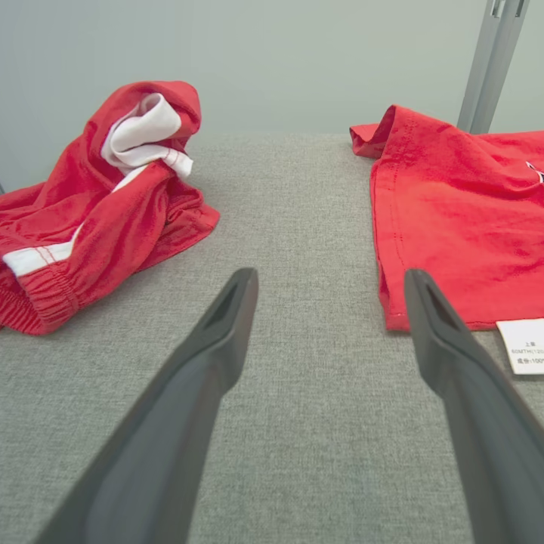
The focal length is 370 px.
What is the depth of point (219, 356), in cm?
7.7
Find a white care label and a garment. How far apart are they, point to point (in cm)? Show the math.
White care label: pixel (526, 333), depth ≈ 19.0 cm
Garment: pixel (32, 250), depth ≈ 18.7 cm
Offset across the image ≈ 26.1 cm
Depth offset = 19.0 - 18.7 = 0.3 cm
Total distance = √(offset across the image² + depth offset²) = √(26.1² + 0.3²) = 26.1 cm
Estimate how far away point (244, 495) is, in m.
0.144
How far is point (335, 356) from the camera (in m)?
0.188
